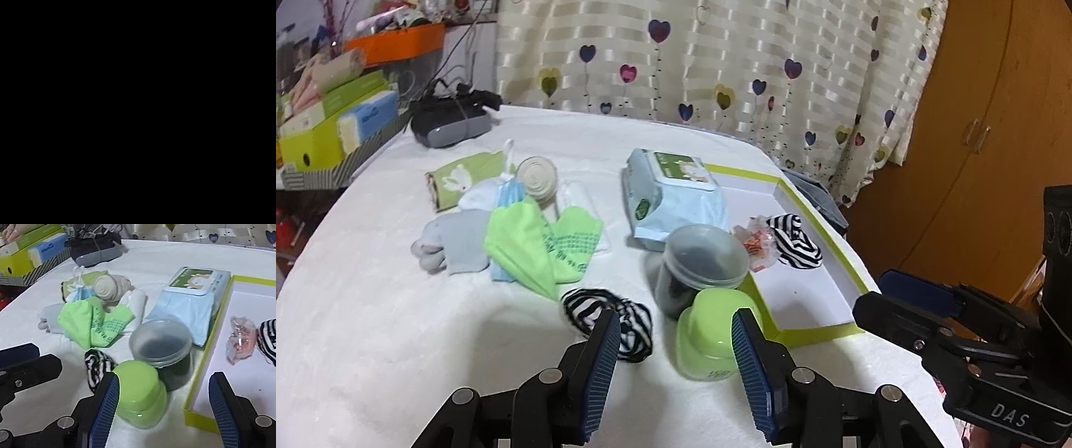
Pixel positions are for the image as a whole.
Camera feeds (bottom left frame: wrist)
Q: What's the distance from my viewpoint to the crumpled wrapper at <241, 339>?
A: 25.0 cm
Q: I need the actual distance from the crumpled wrapper at <241, 339> to the spot at pixel <187, 324>, not the on-screen one.
A: 7.2 cm
Q: Give the 3D distance separating the spot at pixel <250, 252> and the spot at pixel <188, 306>.
A: 36.0 cm
Q: From where the camera sits, does the spot at pixel <250, 252> lie nearer than the spot at pixel <19, 275>? Return a boolean.
A: true
Q: What's the depth of the spot at pixel <188, 306> in this frame?
A: 28.8 cm
Q: How far is the spot at pixel <170, 394> from where the picture was taken?
A: 25.9 cm
Q: Find the distance between the spot at pixel <82, 268> and the camera.
A: 59.9 cm
Q: Estimate how far from the lens the spot at pixel <182, 442> is.
A: 21.1 cm
